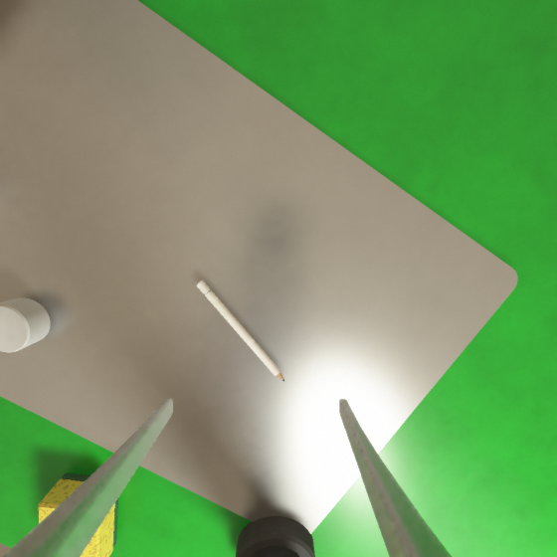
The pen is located fifteen centimetres from the end effector's fingertips.
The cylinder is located twenty-five centimetres from the end effector's fingertips.
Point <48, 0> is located thirty-three centimetres from the end effector's fingertips.
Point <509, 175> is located twenty-nine centimetres from the end effector's fingertips.
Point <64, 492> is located thirty-two centimetres from the end effector's fingertips.
